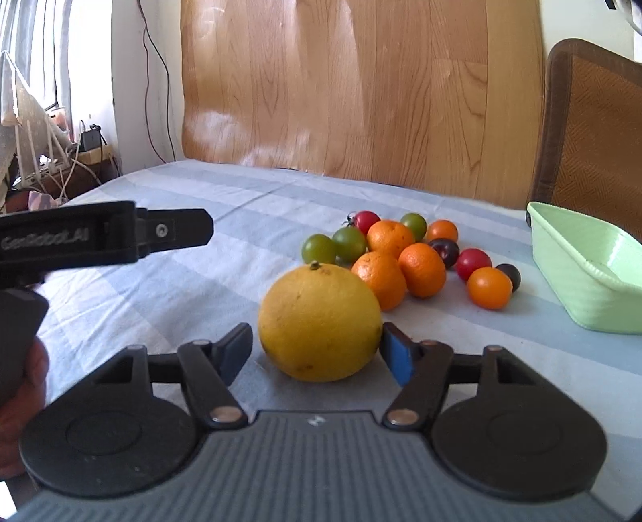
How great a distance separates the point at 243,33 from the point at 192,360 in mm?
647

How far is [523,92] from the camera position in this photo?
1.011ft

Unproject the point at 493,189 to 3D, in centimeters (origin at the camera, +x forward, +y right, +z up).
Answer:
(40.7, 28.7, 10.9)

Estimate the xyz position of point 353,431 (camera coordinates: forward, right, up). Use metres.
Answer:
(0.052, 0.008, -0.034)

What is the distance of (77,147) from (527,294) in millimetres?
903

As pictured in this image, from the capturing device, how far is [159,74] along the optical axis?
0.63 m

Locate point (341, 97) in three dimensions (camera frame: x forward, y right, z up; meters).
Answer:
(0.466, 0.048, 0.278)

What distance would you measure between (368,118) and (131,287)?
428 mm

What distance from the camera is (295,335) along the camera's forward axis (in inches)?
4.88

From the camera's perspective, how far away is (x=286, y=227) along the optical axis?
12.16 inches

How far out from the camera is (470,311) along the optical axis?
19.2 cm

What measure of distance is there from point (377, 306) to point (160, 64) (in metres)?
0.86

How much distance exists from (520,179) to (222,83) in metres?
0.62

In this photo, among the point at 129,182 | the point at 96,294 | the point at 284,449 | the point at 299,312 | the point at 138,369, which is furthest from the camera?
the point at 129,182

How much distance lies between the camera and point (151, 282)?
0.23 meters

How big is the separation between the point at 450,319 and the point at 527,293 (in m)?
0.09

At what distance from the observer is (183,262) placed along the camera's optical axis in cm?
25.4

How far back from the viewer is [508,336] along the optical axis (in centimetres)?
16.8

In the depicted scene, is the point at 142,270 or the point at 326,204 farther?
the point at 326,204

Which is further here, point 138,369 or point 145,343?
point 145,343

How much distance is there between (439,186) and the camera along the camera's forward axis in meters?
0.46

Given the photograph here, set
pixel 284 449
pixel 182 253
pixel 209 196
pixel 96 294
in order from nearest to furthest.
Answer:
pixel 284 449, pixel 96 294, pixel 182 253, pixel 209 196
